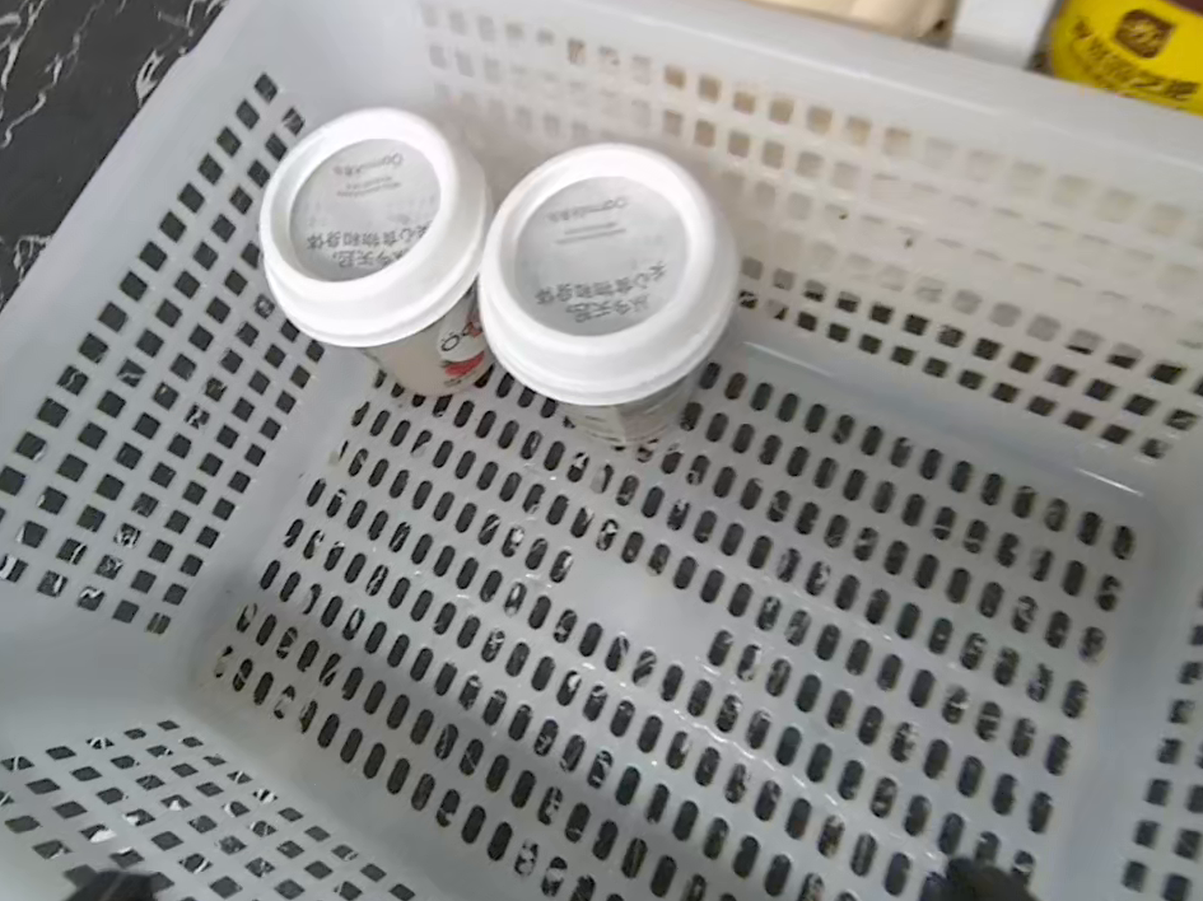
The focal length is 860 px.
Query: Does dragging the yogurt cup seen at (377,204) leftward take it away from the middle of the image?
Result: yes
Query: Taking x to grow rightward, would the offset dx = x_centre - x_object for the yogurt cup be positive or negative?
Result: positive
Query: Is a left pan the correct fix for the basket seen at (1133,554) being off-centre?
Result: no
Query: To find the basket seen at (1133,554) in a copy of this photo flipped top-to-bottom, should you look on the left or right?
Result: right
